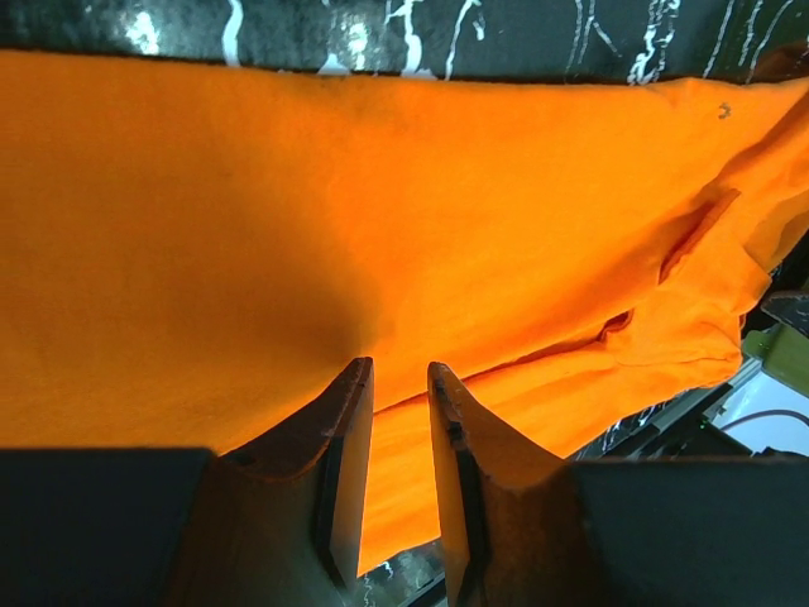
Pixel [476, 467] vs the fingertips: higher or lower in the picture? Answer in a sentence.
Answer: Pixel [476, 467] is lower in the picture.
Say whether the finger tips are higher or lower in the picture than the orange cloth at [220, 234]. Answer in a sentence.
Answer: In the picture, the finger tips appear lower than the orange cloth at [220, 234].
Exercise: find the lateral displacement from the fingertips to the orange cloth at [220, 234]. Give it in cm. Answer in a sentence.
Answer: The lateral move that lines the hand up with the orange cloth at [220, 234] is 3.8 centimeters to the left.
